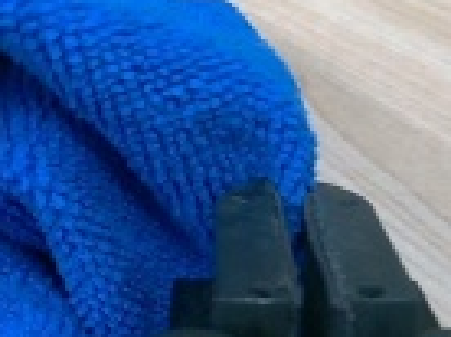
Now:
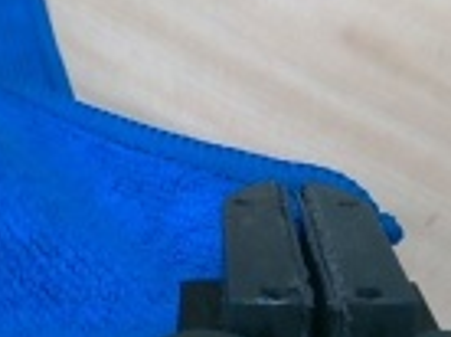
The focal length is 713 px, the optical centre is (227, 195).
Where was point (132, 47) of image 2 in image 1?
hidden
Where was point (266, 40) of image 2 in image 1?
out of view
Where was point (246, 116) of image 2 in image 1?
out of view
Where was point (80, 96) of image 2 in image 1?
out of view
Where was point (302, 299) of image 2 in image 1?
on the gripper
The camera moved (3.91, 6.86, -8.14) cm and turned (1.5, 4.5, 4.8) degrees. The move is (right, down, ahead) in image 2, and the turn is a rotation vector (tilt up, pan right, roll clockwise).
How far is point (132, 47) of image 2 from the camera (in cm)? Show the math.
In image 1: hidden, so can't triangulate
Depth ≈ 21.9 cm
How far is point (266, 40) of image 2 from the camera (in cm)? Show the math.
In image 1: out of view, so can't triangulate
Depth ≈ 21.7 cm
